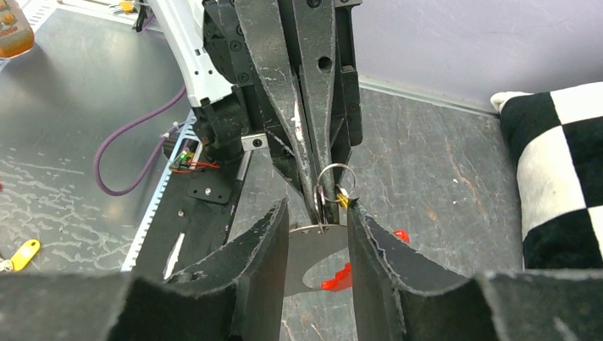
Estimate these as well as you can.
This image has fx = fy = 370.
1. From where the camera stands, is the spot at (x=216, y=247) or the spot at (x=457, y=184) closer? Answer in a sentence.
Between the spot at (x=216, y=247) and the spot at (x=457, y=184), the one closer to the camera is the spot at (x=216, y=247).
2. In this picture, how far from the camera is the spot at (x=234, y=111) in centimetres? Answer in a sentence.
The camera sees the spot at (x=234, y=111) at a depth of 52.0 centimeters.
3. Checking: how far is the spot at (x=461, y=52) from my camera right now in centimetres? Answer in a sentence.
From where the picture was taken, the spot at (x=461, y=52) is about 74.6 centimeters away.
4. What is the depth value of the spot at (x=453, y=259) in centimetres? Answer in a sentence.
The spot at (x=453, y=259) has a depth from the camera of 59.9 centimeters.
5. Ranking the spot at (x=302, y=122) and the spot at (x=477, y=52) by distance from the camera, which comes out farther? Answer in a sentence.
Of the spot at (x=302, y=122) and the spot at (x=477, y=52), the one sitting further away is the spot at (x=477, y=52).
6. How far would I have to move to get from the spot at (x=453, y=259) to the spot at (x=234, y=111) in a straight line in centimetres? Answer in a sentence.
The distance from the spot at (x=453, y=259) to the spot at (x=234, y=111) is 42.6 centimeters.
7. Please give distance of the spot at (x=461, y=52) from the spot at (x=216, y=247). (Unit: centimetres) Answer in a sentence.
The spot at (x=461, y=52) and the spot at (x=216, y=247) sit about 61.9 centimeters from each other.
